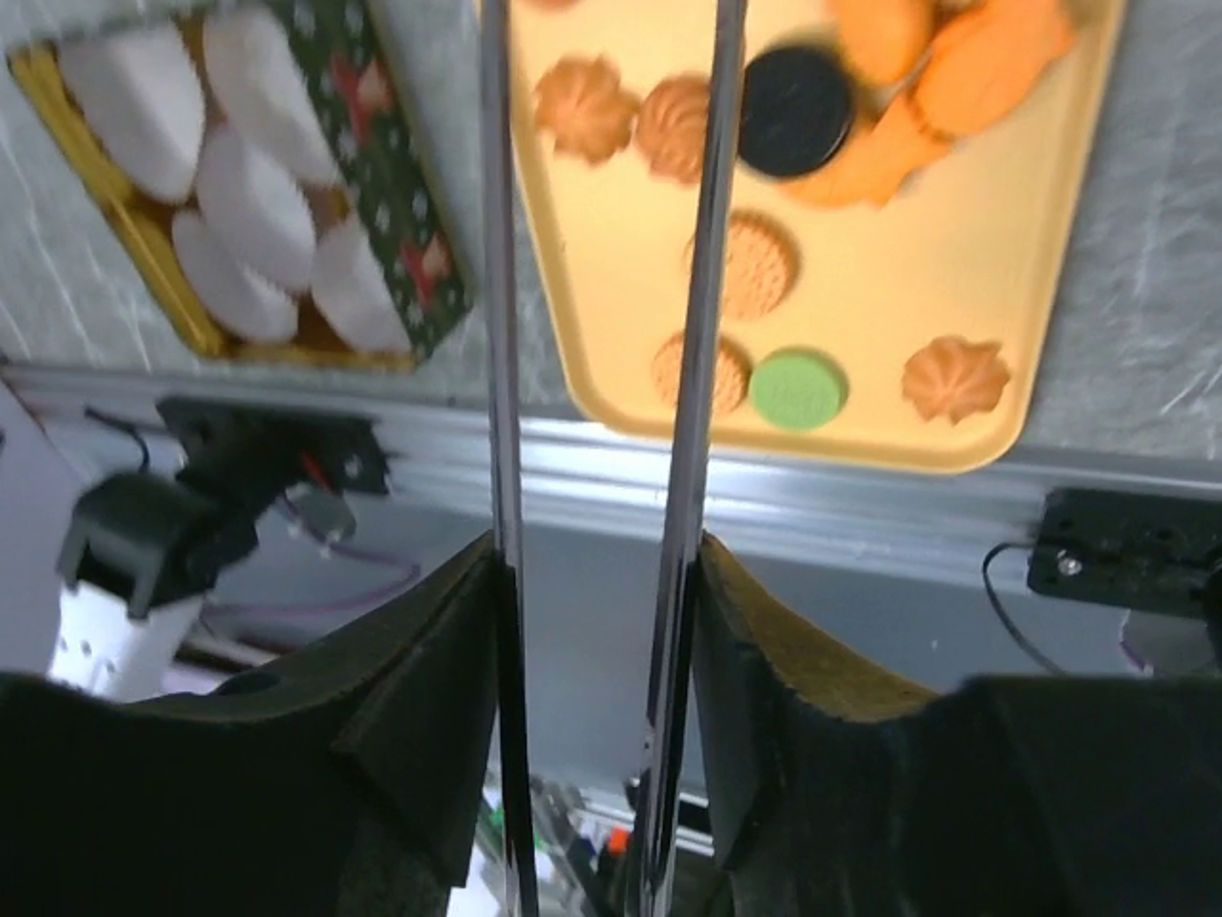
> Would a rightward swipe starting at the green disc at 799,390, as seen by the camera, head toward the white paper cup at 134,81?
no
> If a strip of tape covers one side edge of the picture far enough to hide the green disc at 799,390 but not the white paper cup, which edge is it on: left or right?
right
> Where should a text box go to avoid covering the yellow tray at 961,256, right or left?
left
